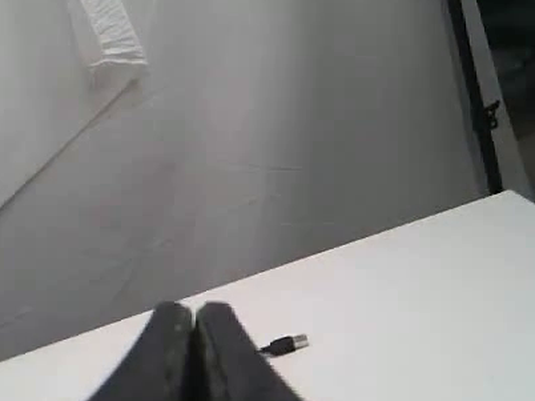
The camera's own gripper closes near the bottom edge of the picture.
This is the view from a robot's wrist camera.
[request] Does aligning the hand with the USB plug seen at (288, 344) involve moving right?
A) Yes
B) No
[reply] A) Yes
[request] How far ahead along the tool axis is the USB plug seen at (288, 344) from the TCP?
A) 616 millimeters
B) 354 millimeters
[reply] B) 354 millimeters
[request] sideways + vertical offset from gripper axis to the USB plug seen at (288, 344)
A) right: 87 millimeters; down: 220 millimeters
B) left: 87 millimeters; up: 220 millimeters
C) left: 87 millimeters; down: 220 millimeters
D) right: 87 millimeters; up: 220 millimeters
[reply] A) right: 87 millimeters; down: 220 millimeters
